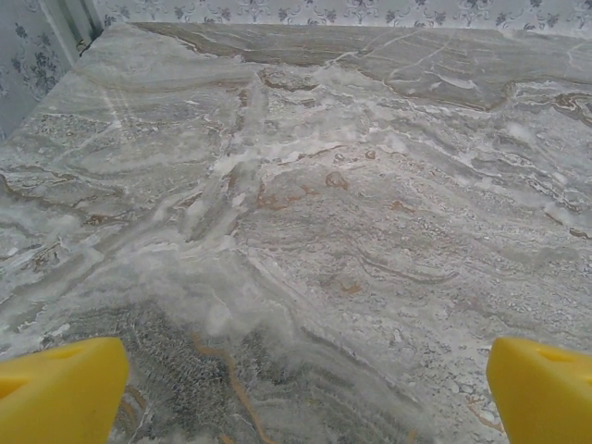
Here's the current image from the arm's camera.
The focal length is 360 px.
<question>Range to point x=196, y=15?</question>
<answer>roughly 40.1 centimeters</answer>
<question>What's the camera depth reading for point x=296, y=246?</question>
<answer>roughly 19.7 centimeters</answer>
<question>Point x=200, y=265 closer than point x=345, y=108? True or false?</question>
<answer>true</answer>
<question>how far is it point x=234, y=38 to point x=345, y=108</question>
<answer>roughly 15.5 centimeters</answer>
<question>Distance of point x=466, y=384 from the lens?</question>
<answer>roughly 15.1 centimeters</answer>
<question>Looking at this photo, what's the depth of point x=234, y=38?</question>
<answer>roughly 35.1 centimeters</answer>
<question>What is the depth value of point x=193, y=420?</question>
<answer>roughly 14.4 centimeters</answer>
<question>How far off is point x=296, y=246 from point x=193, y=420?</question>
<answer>roughly 9.4 centimeters</answer>
